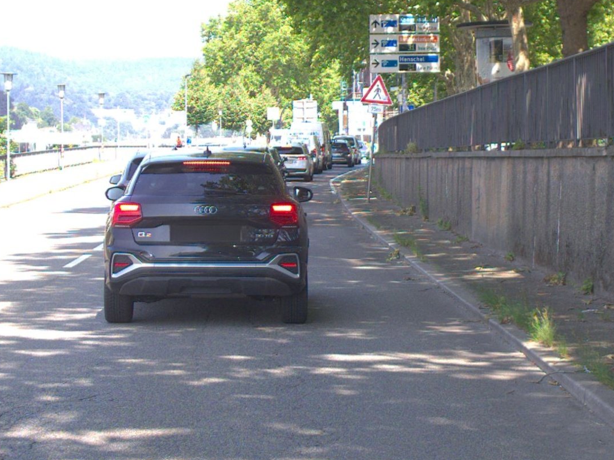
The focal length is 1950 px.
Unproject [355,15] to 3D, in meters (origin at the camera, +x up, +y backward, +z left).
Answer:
(6.82, -62.15, -1.57)

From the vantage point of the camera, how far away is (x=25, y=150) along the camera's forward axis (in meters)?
78.2

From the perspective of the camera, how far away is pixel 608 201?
19.0 meters

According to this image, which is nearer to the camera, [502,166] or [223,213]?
[223,213]

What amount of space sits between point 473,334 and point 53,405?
547cm

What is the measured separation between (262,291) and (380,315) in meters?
2.04

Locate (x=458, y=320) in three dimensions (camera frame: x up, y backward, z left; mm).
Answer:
(-805, -17436, -1349)

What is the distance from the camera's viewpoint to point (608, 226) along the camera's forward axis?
1905 cm

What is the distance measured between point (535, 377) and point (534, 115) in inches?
518

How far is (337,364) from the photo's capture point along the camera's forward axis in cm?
1393

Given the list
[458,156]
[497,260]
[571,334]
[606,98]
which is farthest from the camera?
[458,156]

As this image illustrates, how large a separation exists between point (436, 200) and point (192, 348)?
25769mm

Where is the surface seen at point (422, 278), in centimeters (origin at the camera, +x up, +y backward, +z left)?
(-57, -2287, -135)

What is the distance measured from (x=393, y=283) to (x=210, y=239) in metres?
6.26

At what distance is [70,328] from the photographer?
16.5 meters

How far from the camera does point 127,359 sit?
14.1 meters

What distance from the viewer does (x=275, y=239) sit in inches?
645

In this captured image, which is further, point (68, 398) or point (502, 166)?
point (502, 166)

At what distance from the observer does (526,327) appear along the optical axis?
1599 centimetres

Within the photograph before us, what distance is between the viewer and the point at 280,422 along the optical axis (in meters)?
11.0

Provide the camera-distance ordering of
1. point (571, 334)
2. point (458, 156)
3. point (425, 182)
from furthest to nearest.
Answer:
point (425, 182) > point (458, 156) > point (571, 334)

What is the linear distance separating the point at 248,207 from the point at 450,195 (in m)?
20.9

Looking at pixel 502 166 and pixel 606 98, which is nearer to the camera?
pixel 606 98
